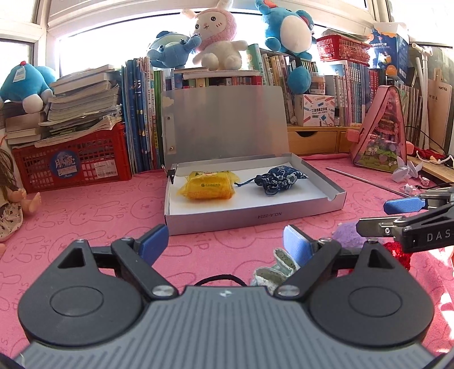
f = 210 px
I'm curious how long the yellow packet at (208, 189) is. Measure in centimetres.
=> 8.8
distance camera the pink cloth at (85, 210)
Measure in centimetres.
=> 35.5
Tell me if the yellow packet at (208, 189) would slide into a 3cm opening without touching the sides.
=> No.
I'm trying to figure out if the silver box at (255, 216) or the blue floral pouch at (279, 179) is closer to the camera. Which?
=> silver box
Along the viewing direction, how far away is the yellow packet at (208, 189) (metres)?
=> 0.367
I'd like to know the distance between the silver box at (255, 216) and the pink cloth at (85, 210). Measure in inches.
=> 13.0
